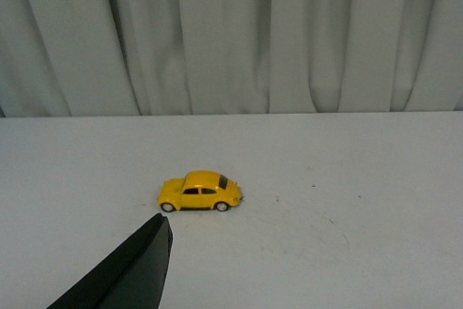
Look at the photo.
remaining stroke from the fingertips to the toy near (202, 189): 0.27 m
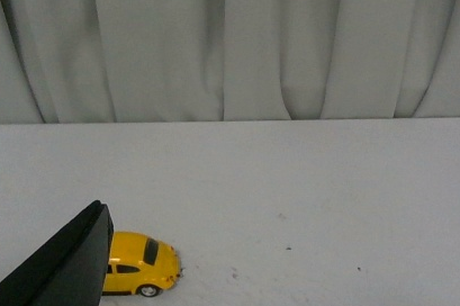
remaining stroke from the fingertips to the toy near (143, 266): 0.16 m
